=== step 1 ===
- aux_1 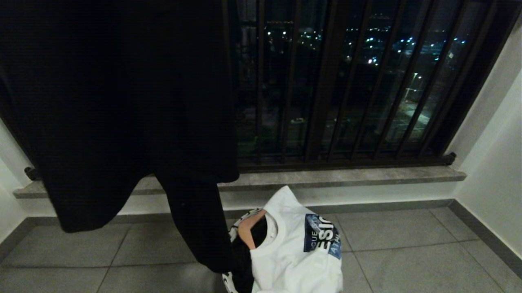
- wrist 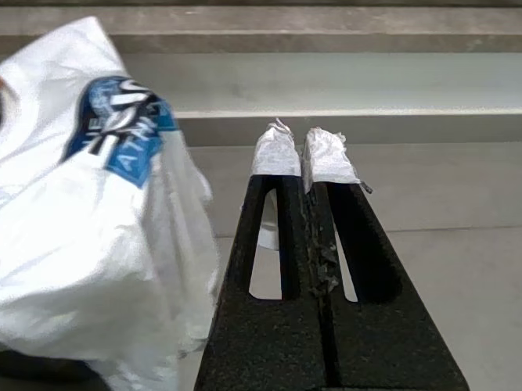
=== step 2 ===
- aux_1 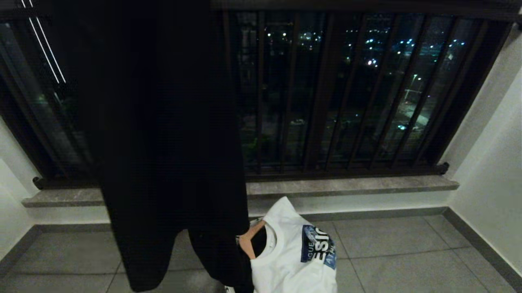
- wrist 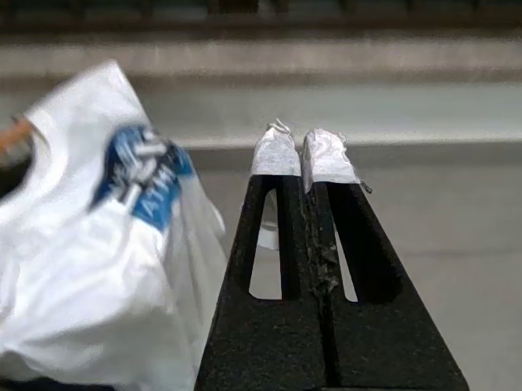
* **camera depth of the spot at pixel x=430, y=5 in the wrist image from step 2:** 928 mm.
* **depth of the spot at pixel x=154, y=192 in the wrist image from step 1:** 489 mm.
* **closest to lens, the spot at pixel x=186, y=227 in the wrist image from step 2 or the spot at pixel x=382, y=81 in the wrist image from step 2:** The spot at pixel x=186, y=227 in the wrist image from step 2.
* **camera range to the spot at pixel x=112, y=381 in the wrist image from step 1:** 604 mm.
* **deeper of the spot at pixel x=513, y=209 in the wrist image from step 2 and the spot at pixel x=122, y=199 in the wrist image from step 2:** The spot at pixel x=513, y=209 in the wrist image from step 2.
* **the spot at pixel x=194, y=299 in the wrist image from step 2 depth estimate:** 614 mm.
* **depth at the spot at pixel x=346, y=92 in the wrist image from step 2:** 953 mm.
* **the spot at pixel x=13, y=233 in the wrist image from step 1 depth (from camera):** 464 mm.
